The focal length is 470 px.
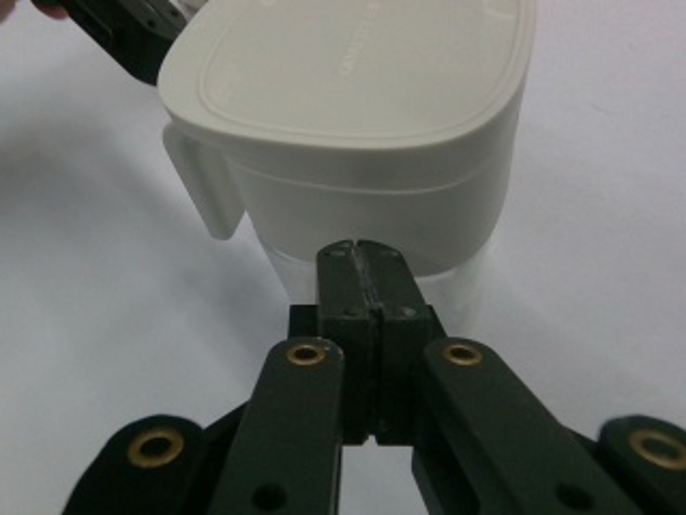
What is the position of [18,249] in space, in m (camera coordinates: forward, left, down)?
(0.243, 0.177, -0.004)

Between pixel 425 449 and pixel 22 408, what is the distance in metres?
0.193

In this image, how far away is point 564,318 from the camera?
18.1cm

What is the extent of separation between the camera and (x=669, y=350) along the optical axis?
0.553ft

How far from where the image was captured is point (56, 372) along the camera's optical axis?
0.199 metres

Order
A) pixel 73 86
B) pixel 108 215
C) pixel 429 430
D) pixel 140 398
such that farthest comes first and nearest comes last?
pixel 73 86, pixel 108 215, pixel 140 398, pixel 429 430

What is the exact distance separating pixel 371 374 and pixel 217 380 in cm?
12.1

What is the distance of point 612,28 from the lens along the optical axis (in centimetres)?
27.0

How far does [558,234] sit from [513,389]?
0.153m

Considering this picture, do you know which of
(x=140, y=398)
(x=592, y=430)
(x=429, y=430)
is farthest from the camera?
(x=140, y=398)

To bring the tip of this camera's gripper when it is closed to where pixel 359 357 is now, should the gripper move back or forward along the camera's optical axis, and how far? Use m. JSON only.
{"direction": "back", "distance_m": 0.031}

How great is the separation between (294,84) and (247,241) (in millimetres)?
135

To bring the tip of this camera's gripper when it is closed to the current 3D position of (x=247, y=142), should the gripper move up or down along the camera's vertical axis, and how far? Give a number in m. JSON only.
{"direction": "up", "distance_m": 0.029}

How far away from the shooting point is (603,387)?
165 millimetres

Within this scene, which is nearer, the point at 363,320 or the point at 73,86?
the point at 363,320

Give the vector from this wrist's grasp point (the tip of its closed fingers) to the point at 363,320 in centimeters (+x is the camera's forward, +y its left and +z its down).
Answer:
(-3.2, -0.1, 0.4)

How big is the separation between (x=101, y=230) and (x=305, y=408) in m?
0.223

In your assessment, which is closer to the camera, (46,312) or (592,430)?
(592,430)

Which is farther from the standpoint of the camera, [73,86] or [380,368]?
[73,86]

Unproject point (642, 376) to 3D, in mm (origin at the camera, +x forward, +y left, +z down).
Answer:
(165, -103, 41)

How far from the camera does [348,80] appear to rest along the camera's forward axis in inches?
3.74

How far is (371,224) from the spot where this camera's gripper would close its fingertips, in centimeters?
1.5

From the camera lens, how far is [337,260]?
107 mm

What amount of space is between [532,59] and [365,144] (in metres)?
0.226

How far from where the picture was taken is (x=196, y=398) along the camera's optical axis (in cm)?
18.3

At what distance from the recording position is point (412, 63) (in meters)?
0.096

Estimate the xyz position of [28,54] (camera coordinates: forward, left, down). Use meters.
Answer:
(0.355, 0.250, -0.161)
